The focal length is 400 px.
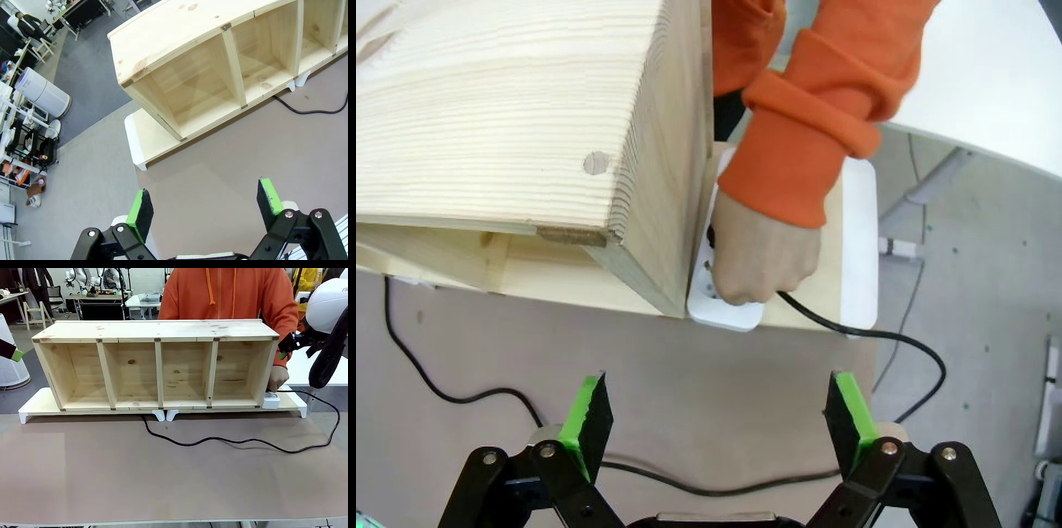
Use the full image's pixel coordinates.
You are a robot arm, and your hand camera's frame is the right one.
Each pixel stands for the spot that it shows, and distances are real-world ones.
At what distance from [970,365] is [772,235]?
1.424 meters

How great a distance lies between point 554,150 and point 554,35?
0.055 m

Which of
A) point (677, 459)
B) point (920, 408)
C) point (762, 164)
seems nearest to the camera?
point (762, 164)

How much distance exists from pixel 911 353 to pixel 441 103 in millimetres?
1469

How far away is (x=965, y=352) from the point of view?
4.189ft

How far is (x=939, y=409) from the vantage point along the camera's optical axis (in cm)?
123.4

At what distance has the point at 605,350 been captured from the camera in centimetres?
43.7

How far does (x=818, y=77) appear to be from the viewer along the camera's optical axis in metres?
0.233

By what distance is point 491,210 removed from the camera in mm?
111

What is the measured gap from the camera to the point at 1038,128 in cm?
51.9

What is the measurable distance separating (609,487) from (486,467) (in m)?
0.387

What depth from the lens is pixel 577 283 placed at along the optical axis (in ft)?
1.251

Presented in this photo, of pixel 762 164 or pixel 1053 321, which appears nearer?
pixel 762 164

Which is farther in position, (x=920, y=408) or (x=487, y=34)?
(x=920, y=408)

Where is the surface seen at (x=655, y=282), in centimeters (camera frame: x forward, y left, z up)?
(18.7, 2.6, -0.4)

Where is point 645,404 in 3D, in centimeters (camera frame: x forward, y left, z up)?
(42.4, 7.1, -14.7)

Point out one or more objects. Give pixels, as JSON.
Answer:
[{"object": "white plastic power strip", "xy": [727, 307]}]

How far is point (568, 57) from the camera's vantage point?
0.123 metres
